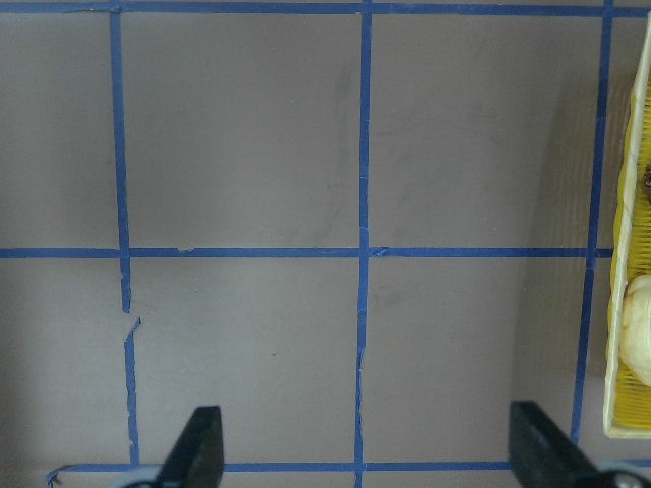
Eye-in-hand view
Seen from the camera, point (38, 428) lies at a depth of 0.50 m.
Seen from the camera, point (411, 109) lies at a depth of 0.47 m.
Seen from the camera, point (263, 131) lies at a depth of 0.47 m.
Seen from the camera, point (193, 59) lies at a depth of 0.46 m.
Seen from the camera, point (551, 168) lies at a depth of 0.48 m.
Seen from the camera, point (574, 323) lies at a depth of 0.50 m.
